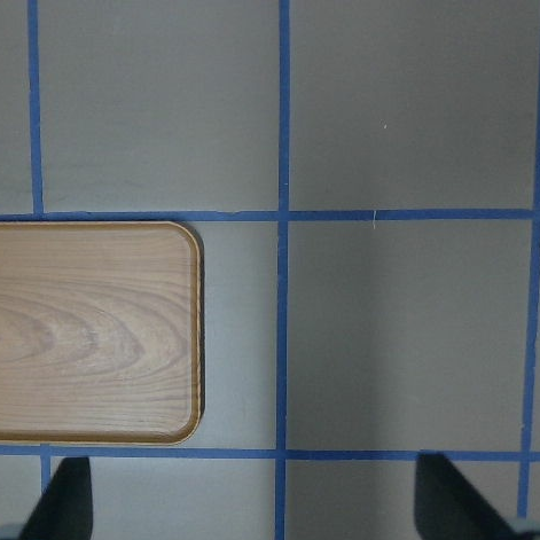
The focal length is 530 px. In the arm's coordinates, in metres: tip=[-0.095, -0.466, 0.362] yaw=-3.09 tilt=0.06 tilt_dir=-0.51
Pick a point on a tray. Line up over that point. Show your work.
Tray: pixel (42, 331)
Spot straight below the gripper: (240, 308)
Offset right in the image ≈ -0.199 m
Offset up in the image ≈ -0.023 m
Image right, in the arm's axes = (cos(yaw), sin(yaw)) = (cos(-3.09), sin(-3.09)) = (-0.999, -0.052)
Image up, in the arm's axes = (-sin(yaw), cos(yaw)) = (0.052, -0.999)
Move = offset right × image right + offset up × image up = -0.199 × (-0.999, -0.052) + (-0.023) × (0.052, -0.999) = (0.198, 0.033) m
Goal = tip + move = (-0.095, -0.466) + (0.198, 0.033) = (0.103, -0.433) m
Length of the move = √(0.198² + 0.033²) = 0.201 m
Lined up to begin with (within 0.02 m)? 0.201 ≥ 0.02, so no
